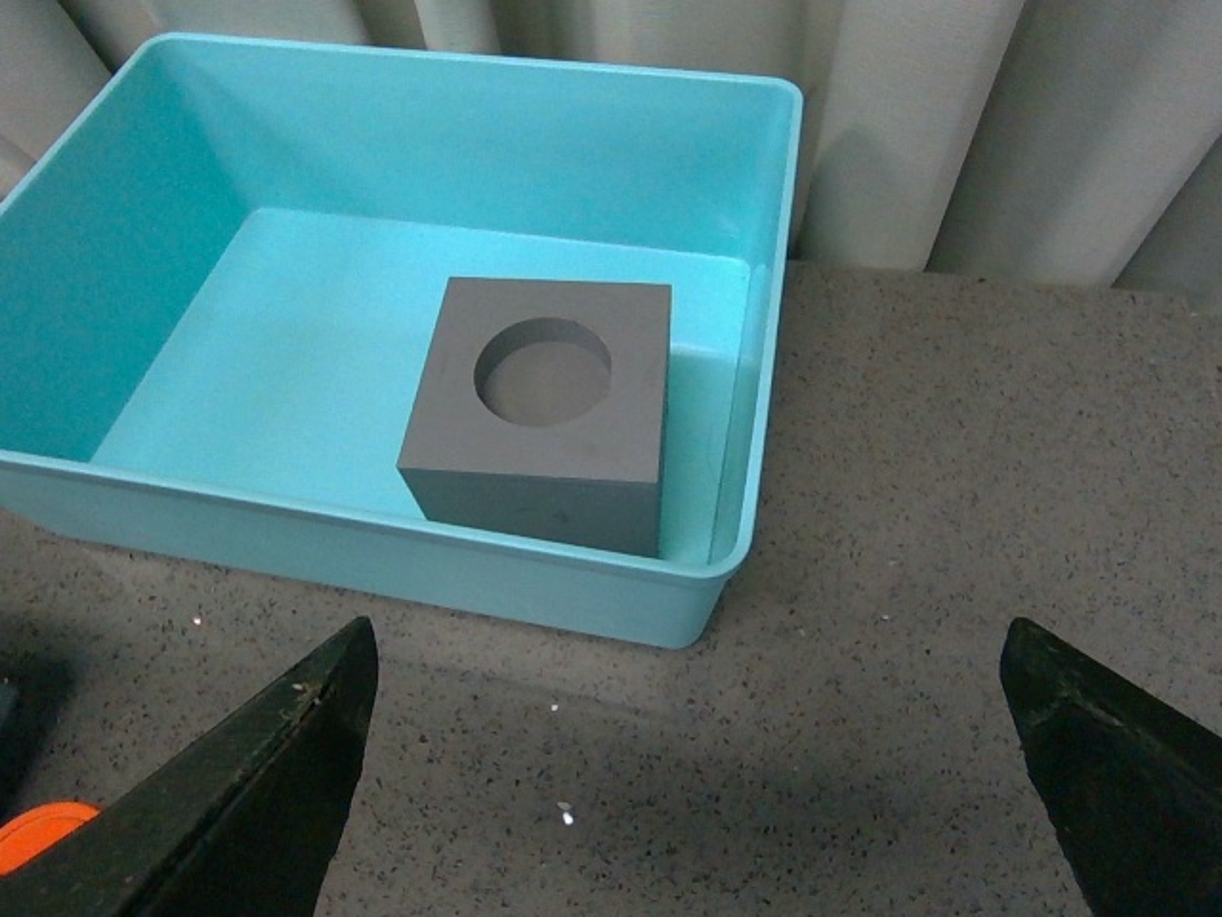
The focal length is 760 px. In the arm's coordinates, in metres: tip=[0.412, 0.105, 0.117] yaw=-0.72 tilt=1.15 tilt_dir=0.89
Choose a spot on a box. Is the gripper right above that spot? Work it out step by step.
Box: at (231, 249)
Where the gripper would land: (675, 868)
Offset right in the image: about -0.245 m
Offset up in the image: about 0.311 m
Image right, in the arm's axes = (cos(yaw), sin(yaw)) = (cos(-0.72), sin(-0.72)) = (0.752, -0.659)
Image up, in the arm's axes = (-sin(yaw), cos(yaw)) = (0.659, 0.752)
Move = offset right * image right + offset up * image up = -0.245 * (0.752, -0.659) + 0.311 * (0.659, 0.752) = (0.021, 0.395) m
Goal = tip + move = (0.412, 0.105) + (0.021, 0.395) = (0.433, 0.500) m
Length of the move = sqrt(0.021^2 + 0.395^2) = 0.396 m
Lined up (within 0.02 m)? 0.396 >= 0.02, so no
